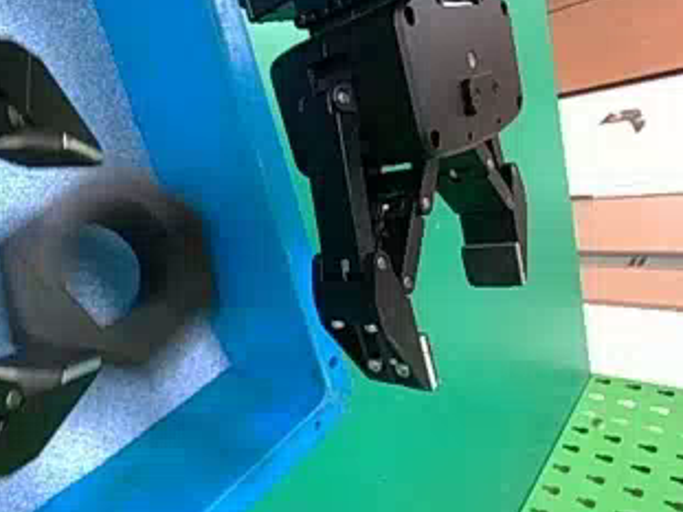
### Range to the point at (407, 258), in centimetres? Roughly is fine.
15

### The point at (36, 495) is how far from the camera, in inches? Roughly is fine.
9

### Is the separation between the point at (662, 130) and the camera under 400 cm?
Yes.

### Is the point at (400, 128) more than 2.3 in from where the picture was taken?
Yes.

